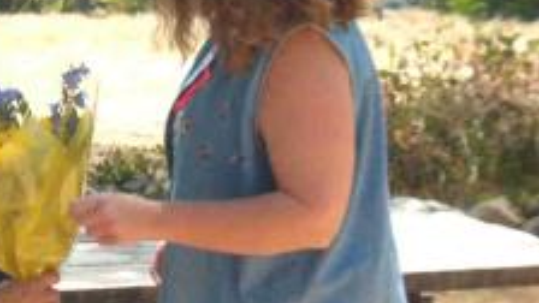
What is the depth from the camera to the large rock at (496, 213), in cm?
707.8
